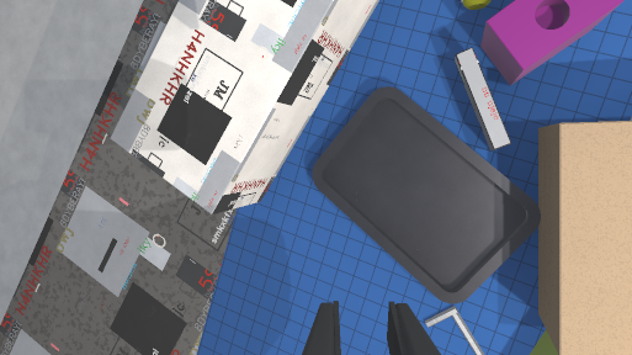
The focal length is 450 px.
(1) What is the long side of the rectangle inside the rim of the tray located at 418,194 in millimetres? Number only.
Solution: 135
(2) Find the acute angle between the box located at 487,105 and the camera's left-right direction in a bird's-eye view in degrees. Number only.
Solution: 68
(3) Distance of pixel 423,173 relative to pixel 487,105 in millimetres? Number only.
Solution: 70
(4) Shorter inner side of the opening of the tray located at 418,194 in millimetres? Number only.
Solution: 82
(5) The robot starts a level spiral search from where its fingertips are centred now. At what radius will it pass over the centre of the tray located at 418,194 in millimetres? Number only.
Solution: 10
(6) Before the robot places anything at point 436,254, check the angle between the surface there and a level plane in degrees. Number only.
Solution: 0
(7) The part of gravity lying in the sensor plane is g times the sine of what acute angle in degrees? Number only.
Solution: 18
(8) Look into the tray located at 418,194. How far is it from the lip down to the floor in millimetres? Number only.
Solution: 9
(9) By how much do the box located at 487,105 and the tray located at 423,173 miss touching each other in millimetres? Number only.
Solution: 8
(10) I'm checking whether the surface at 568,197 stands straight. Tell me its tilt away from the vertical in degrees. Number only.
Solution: 90
